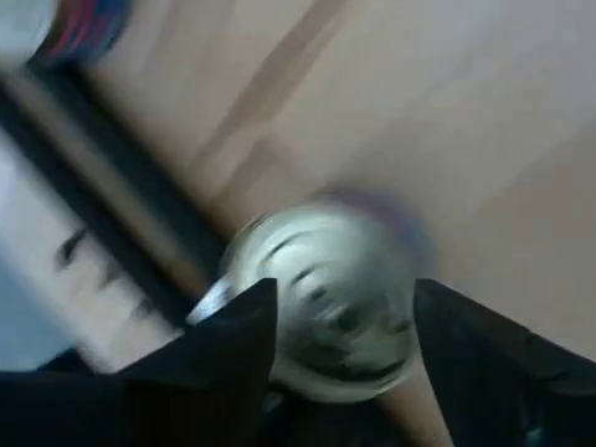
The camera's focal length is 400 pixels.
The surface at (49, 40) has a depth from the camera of 0.193 m.
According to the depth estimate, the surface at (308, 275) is 0.146 m from the camera.
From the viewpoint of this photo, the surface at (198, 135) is 0.211 m away.
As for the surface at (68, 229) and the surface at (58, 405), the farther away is the surface at (68, 229).
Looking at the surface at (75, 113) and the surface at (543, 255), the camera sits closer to the surface at (543, 255).
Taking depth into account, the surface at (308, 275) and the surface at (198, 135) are 0.107 m apart.
